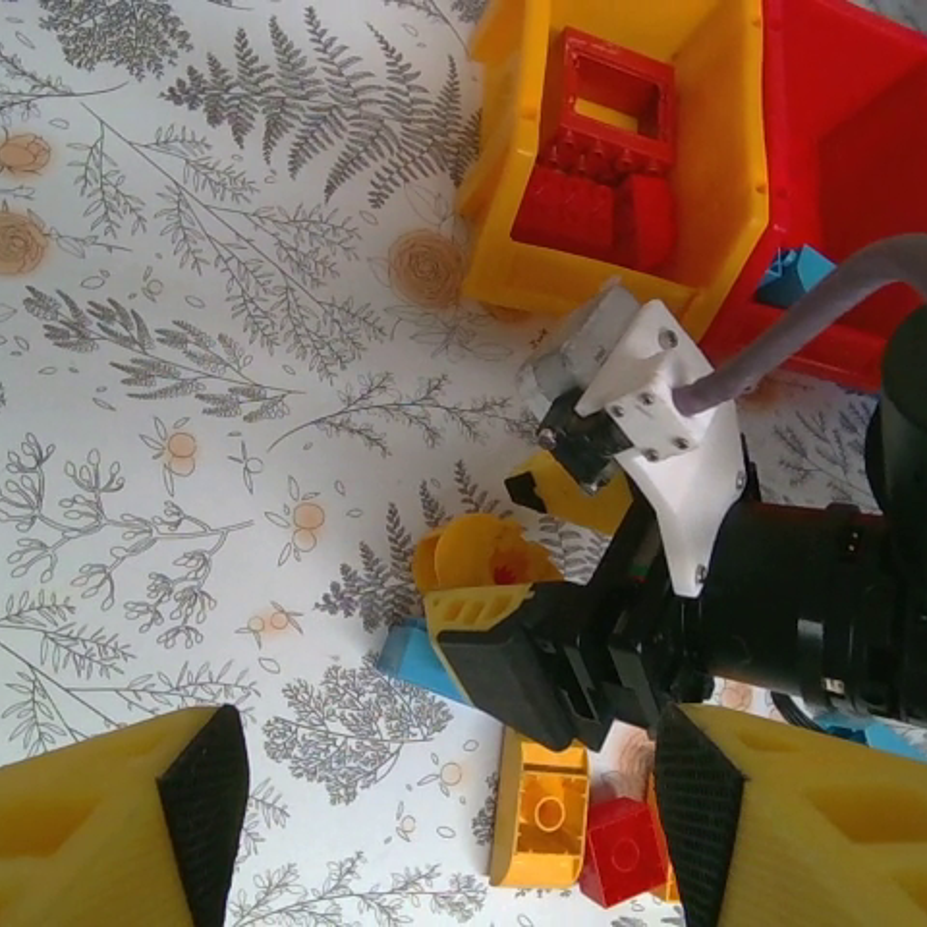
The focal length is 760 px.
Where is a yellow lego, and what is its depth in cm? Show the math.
Pixel: (541, 792)
Edges: (496, 806), (586, 815)
Size in the image = √((586 − 496)² + (815 − 806)²) = 90 px
True size ≈ 3.7 cm
Depth = focal length × true size ÷ size in the image = 760 × 3.7 ÷ 90 = 31.2 cm
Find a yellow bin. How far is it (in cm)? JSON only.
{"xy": [709, 39], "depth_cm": 36.7}
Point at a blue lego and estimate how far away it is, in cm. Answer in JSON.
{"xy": [408, 657], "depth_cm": 28.2}
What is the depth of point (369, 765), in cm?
30.1
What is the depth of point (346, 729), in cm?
30.0
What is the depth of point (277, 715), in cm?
29.3
